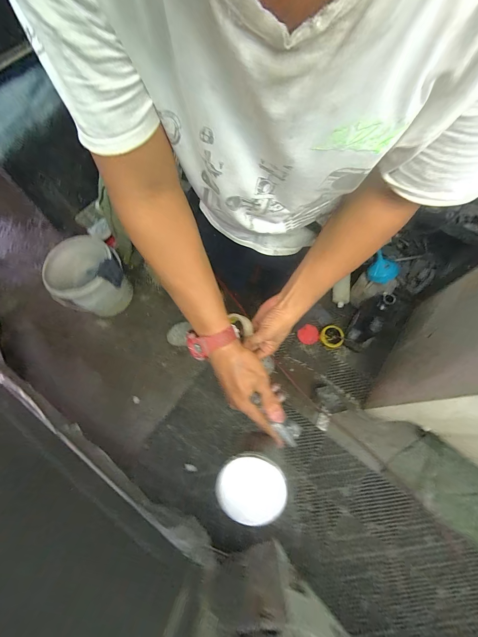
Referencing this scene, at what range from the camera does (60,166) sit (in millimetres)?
1128

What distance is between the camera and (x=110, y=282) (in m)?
1.167

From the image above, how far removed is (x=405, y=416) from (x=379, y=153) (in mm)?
991

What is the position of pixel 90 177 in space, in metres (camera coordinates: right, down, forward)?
(-0.683, -0.648, 1.245)

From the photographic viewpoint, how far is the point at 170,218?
0.331 m

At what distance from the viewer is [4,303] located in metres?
1.351

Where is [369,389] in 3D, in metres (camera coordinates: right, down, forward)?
(0.585, 0.320, 1.213)

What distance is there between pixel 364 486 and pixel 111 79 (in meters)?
1.377

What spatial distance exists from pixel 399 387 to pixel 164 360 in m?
0.995

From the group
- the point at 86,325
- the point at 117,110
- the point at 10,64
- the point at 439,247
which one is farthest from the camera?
the point at 86,325

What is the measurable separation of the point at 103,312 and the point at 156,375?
39.2 cm

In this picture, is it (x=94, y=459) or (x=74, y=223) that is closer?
(x=94, y=459)

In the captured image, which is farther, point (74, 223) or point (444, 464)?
point (74, 223)

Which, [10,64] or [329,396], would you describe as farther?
[329,396]

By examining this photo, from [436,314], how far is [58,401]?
1.650 metres

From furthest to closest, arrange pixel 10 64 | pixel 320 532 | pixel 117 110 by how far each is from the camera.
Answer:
pixel 320 532, pixel 10 64, pixel 117 110

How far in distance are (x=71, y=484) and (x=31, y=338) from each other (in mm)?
735

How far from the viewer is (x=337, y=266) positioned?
1.358 ft

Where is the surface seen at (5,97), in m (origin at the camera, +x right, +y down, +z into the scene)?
(-0.745, -0.702, 0.861)

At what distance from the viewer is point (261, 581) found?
727 millimetres

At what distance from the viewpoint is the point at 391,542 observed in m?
1.005

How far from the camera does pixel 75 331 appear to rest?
1437 mm

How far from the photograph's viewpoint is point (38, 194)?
111.2 centimetres
